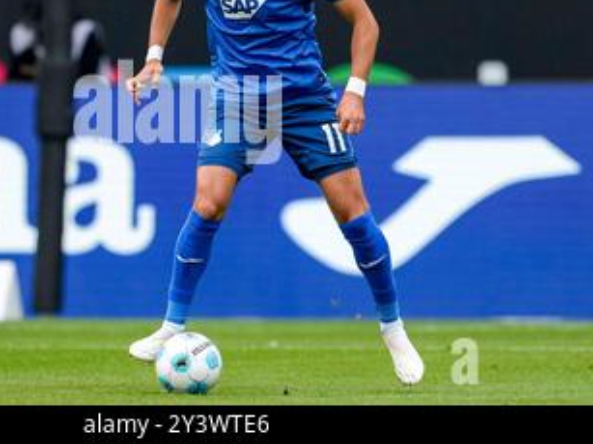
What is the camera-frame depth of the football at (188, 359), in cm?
1038.3
